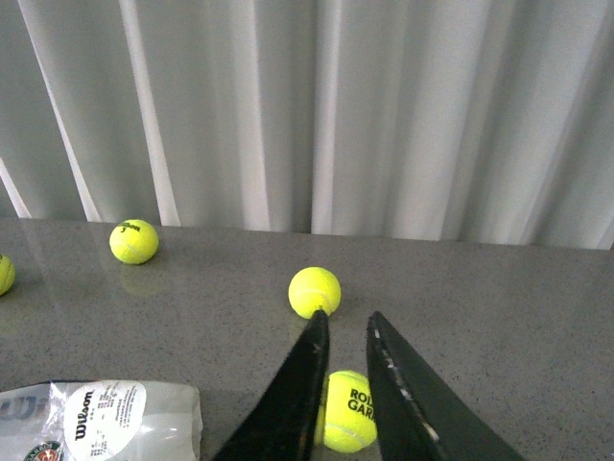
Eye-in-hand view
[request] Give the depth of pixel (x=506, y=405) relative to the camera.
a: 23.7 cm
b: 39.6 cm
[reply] b
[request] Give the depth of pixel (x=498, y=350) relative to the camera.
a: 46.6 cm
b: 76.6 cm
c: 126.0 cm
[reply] a
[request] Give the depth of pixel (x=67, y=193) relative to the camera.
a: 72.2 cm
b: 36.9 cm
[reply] a
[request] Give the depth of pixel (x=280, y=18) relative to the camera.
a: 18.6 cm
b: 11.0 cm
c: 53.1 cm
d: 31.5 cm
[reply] c
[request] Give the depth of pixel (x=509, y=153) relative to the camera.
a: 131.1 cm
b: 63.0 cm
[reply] b
